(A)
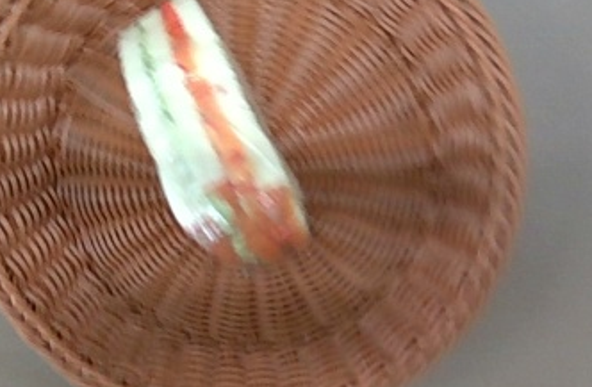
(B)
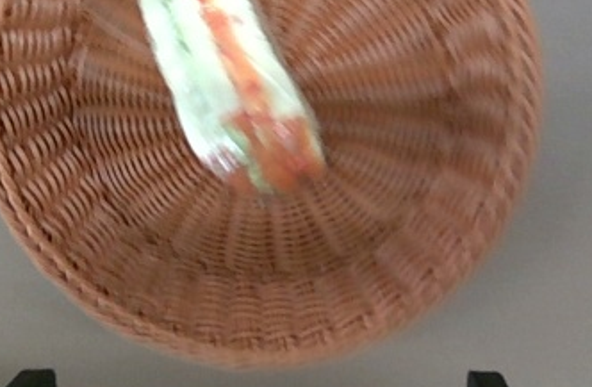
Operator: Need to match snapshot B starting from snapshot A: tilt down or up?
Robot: Down
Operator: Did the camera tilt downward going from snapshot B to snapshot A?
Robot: No
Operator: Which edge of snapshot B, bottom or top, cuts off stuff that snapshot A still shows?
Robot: Top
